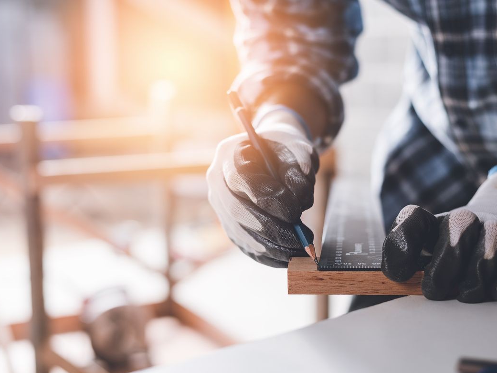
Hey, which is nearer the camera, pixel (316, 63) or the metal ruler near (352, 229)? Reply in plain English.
I'd say the metal ruler near (352, 229).

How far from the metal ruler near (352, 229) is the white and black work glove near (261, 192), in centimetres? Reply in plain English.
The distance is about 14.0 centimeters.

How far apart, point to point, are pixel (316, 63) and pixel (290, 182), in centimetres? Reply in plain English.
32.5 centimeters

